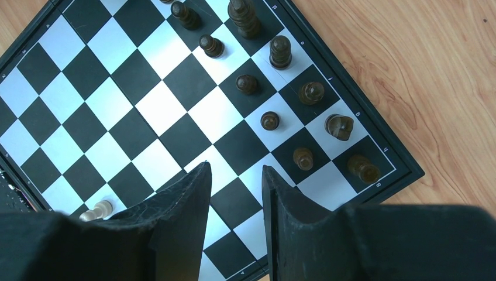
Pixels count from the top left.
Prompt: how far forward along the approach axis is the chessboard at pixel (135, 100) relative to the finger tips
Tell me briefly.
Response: About 8.8 cm along the axis.

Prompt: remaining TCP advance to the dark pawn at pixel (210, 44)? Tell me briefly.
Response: 9.4 cm forward.

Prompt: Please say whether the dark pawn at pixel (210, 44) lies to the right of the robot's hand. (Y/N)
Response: N

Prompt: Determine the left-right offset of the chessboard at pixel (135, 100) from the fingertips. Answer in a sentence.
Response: It's 9.3 cm left.

